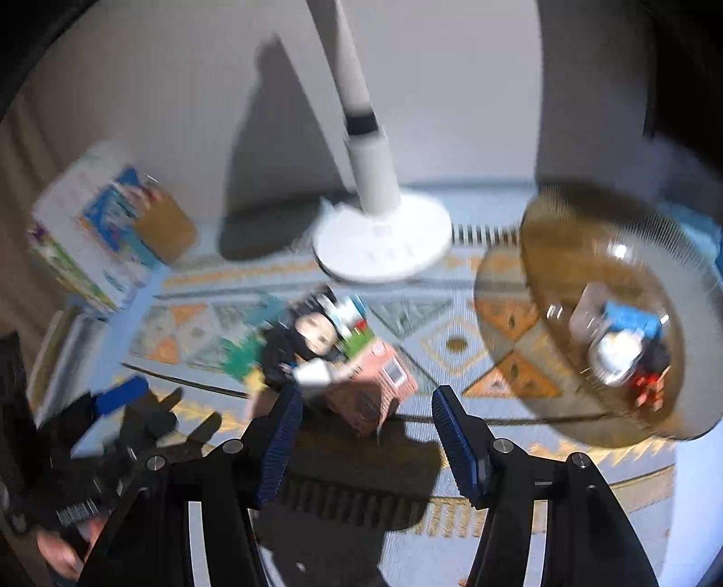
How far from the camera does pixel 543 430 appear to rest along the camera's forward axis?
0.166m

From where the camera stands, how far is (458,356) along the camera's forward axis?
21.8 centimetres

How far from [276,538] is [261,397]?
12.5 centimetres

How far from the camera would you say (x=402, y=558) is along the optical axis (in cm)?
14.0

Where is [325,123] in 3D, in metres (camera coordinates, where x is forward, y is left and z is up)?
(0.290, 0.050, 0.251)

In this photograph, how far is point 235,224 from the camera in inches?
16.81

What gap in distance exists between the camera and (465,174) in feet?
1.037

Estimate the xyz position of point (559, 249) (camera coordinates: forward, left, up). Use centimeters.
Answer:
(22.5, -19.8, 7.2)

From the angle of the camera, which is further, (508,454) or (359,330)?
(359,330)

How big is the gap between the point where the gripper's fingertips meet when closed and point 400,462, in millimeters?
89

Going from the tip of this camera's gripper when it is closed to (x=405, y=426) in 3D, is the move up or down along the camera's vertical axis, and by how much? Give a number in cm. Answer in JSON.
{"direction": "down", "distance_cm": 4.3}

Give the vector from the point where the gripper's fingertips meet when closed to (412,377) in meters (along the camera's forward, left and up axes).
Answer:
(0.088, -0.037, -0.010)

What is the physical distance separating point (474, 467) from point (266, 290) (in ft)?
0.977

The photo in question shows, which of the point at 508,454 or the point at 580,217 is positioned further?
the point at 580,217

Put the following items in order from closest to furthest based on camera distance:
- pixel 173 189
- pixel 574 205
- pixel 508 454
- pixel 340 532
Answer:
pixel 508 454 → pixel 340 532 → pixel 574 205 → pixel 173 189

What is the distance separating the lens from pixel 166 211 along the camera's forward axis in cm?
36.7

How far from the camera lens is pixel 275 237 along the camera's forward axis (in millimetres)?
371

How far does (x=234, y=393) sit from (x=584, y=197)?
41.3cm

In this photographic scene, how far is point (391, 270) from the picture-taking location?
263 mm

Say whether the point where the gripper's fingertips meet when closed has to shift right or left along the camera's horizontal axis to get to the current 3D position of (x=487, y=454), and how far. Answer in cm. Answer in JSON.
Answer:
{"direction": "right", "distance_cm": 3.6}

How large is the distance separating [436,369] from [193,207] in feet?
1.683

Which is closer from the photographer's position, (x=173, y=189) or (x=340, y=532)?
(x=340, y=532)

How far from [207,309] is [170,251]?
0.205 m

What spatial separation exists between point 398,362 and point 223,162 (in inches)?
15.98

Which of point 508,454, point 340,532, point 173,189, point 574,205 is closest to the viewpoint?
point 508,454

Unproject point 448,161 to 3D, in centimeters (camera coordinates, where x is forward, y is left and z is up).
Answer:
(30.6, -10.9, 20.5)

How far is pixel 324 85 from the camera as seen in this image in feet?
0.792
